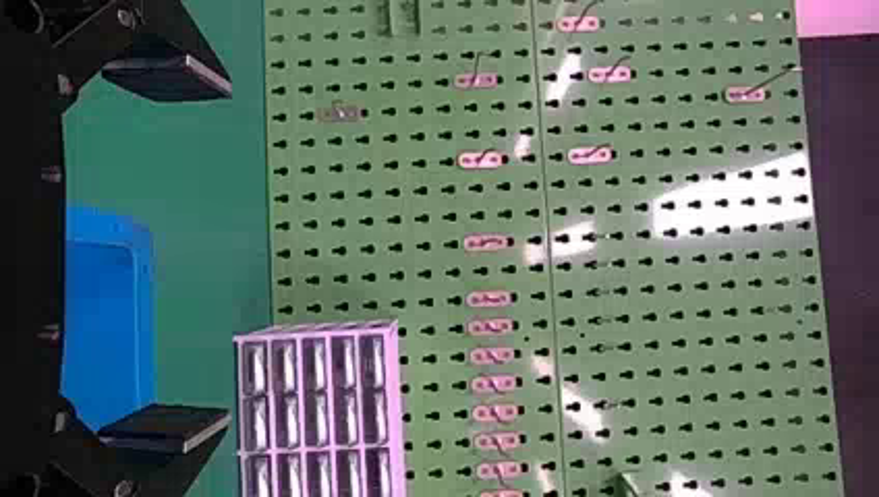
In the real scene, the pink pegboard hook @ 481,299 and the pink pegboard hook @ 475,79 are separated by 397 millimeters, point to point.
